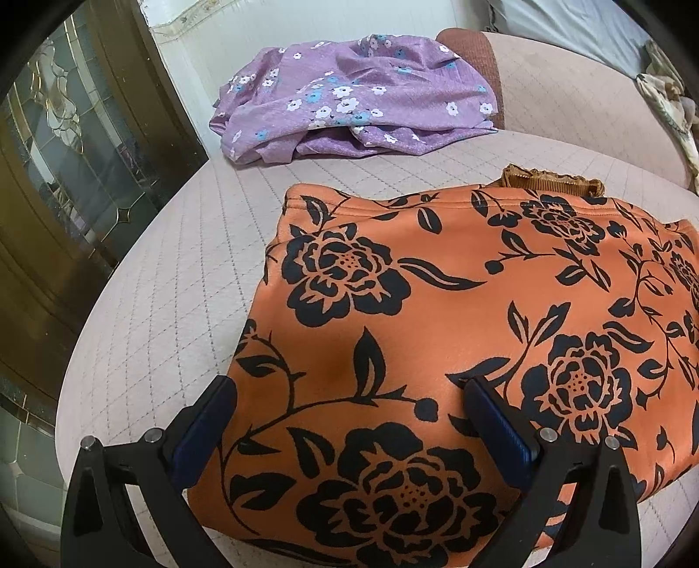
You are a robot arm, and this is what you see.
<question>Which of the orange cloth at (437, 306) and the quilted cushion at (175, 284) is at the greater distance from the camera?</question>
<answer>quilted cushion</answer>
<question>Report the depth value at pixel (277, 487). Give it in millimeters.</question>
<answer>85</answer>
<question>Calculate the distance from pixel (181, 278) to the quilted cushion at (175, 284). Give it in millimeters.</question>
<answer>9</answer>
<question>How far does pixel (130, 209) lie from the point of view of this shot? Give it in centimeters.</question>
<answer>58.1</answer>
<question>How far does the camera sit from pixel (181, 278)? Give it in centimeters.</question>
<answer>24.2</answer>
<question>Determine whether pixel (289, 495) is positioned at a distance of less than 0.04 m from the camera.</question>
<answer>No</answer>
